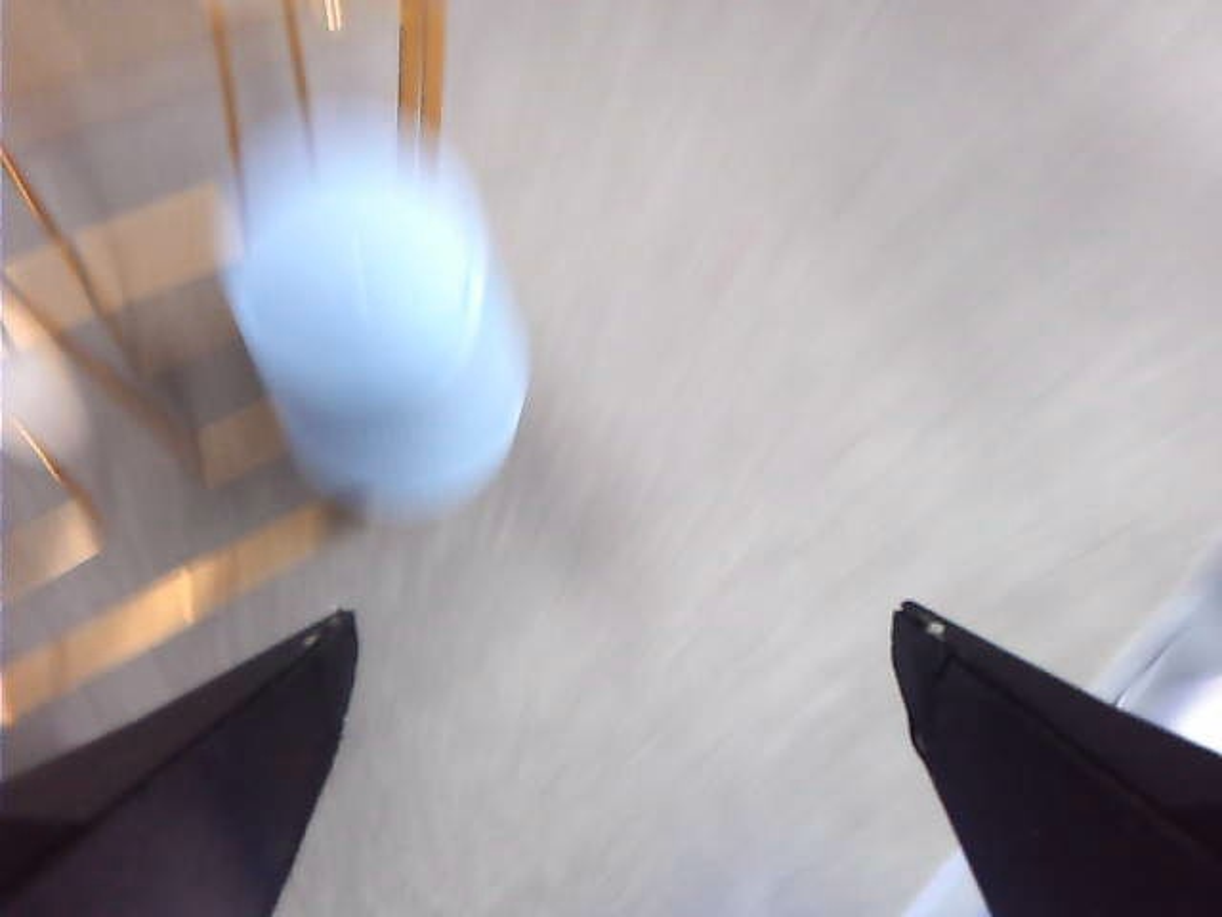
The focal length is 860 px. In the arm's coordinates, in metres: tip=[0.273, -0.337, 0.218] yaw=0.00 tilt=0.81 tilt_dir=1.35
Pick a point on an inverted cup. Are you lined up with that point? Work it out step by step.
Inverted cup: pixel (380, 325)
Going straight down, the gripper lands at: (499, 765)
Gap right in the picture ≈ -0.046 m
Gap up in the picture ≈ 0.076 m
Picture right, in the arm's axes = (cos(yaw), sin(yaw)) = (cos(0.00), sin(0.00)) = (1.000, 0.000)
Picture up, in the arm's axes = (-sin(yaw), cos(yaw)) = (0.000, 1.000)
Move = gap right × picture right + gap up × picture up = -0.046 × (1.000, 0.000) + 0.076 × (0.000, 1.000) = (-0.046, 0.076) m
Goal = tip + move = (0.273, -0.337) + (-0.046, 0.076) = (0.227, -0.261) m
Length of the move = √((-0.046)² + 0.076²) = 0.089 m
Lined up (within 0.02 m)? 0.089 ≥ 0.02, so no
